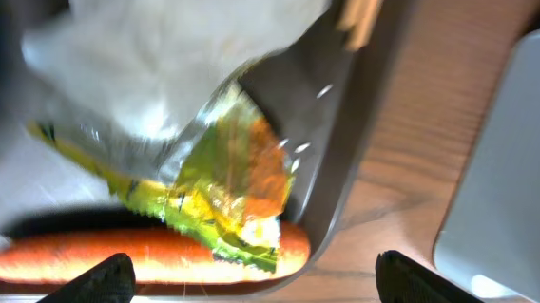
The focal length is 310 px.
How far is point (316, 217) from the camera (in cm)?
16.9
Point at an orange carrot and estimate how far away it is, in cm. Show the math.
Pixel: (48, 258)
Opposite edges: (140, 229), (143, 282)
Size in the image = √((143 − 140)² + (282 − 229)²) = 53 px
Real size ≈ 2.2 cm
Depth = focal length × real size / size in the image = 310 × 2.2 / 53 = 12.9 cm
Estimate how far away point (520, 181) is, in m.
0.182
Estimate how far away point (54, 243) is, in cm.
12.1
